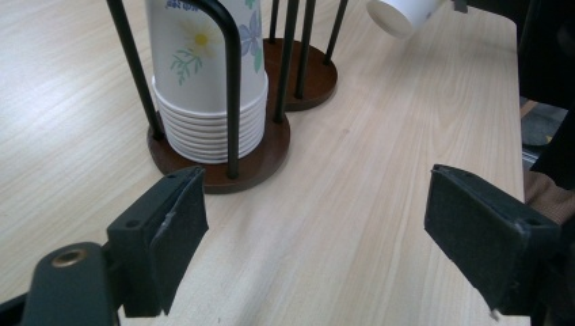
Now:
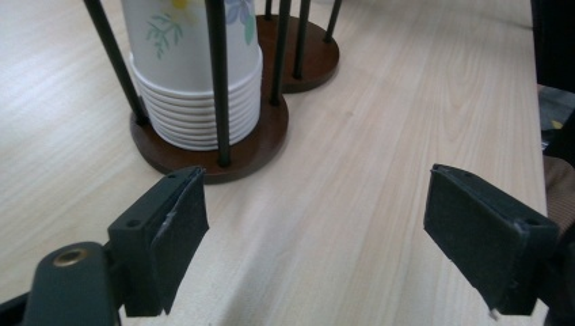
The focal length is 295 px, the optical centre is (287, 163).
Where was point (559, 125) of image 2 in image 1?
[549, 140]
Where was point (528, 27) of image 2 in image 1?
[513, 51]
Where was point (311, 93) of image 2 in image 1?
[311, 111]
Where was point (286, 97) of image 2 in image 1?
[288, 115]
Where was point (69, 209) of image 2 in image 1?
[93, 215]
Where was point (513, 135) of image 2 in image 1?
[496, 151]
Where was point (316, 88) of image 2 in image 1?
[316, 107]
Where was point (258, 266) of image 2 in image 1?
[262, 268]
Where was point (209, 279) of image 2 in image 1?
[219, 278]
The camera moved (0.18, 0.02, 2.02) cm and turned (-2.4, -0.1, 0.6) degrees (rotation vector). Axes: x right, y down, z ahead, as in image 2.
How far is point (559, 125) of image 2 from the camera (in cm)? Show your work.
Match in image 1: (549, 140)
Lens distortion: small
With the camera's turn undone = (549, 140) rotated by (2.4, 0.1, -0.6) degrees = (551, 125)
Parallax in x = 551 - 559 = -8 px, too small to triangulate
Depth by eye ≈ 129.5 cm
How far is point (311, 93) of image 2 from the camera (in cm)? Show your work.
Match in image 1: (311, 111)
Lens distortion: small
With the camera's turn undone = (311, 111) rotated by (2.4, 0.1, -0.6) degrees = (311, 98)
Parallax in y = 98 - 93 = 5 px, too small to triangulate
Depth by eye ≈ 24.5 cm
